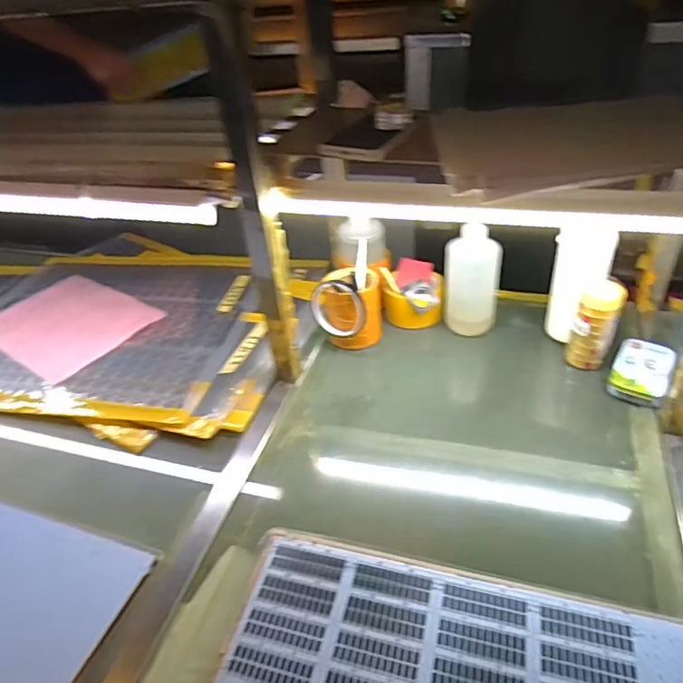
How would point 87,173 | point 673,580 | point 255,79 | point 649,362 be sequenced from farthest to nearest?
point 87,173, point 255,79, point 649,362, point 673,580

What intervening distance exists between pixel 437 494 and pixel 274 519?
18.7cm

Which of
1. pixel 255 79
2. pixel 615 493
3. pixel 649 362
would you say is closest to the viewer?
pixel 615 493

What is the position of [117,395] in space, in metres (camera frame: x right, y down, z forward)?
(-0.321, 0.077, 0.758)

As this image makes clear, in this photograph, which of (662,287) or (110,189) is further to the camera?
(110,189)

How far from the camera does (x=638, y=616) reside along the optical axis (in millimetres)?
477

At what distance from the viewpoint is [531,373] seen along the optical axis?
2.536 feet

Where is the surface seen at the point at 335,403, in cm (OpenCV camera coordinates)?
(-0.8, 8.6, 73.2)

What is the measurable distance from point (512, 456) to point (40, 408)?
64.0 centimetres

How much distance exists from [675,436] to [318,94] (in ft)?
2.17

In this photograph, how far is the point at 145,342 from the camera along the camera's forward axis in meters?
0.84

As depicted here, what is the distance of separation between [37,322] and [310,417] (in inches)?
20.38

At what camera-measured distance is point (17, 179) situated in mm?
1524

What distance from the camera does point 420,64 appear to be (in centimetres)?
137.0

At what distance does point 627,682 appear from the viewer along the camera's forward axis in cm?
44.0

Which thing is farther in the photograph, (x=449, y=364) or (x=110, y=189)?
(x=110, y=189)

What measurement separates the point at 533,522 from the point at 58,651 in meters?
0.61

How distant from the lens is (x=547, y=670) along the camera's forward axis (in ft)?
1.48

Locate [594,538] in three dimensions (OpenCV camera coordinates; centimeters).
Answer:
(25.6, 19.9, 53.6)

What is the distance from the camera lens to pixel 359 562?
1.765 ft

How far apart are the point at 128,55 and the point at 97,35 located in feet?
0.27

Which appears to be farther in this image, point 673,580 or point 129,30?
point 129,30

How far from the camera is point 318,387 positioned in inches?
29.77
